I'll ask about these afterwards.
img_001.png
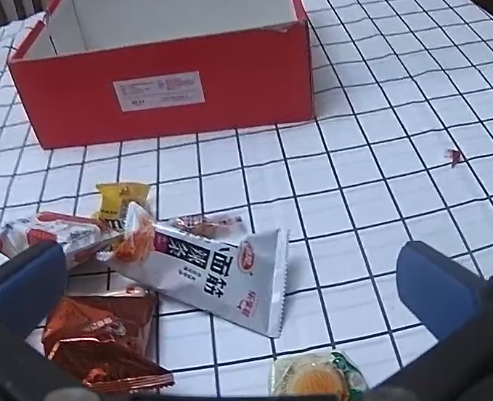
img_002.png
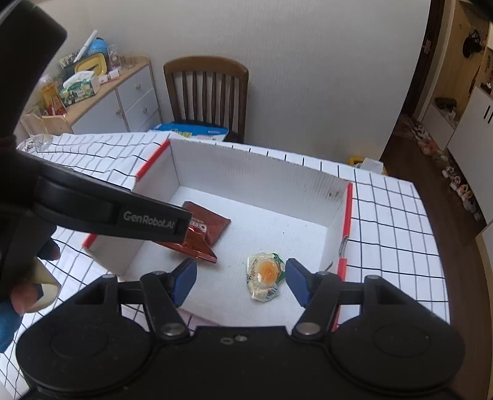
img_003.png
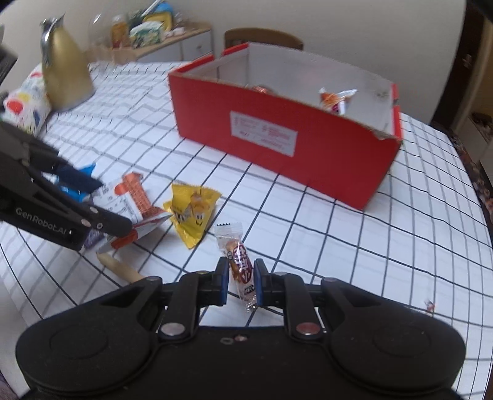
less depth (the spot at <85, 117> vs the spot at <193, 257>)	the spot at <193, 257>
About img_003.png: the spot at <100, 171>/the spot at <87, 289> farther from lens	the spot at <100, 171>
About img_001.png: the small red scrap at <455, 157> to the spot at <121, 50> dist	30.1 cm
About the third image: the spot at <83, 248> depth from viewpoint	21.2 cm
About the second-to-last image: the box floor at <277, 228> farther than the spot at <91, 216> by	26.1 cm
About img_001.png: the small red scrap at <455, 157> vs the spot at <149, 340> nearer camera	the spot at <149, 340>
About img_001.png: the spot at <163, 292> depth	36.7 cm
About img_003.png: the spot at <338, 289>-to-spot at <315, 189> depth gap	18.2 cm
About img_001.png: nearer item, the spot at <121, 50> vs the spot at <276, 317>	the spot at <276, 317>
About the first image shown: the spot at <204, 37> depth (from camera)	43.2 cm
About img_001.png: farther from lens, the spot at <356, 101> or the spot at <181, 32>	the spot at <181, 32>
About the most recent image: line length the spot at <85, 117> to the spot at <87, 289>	41.3 cm
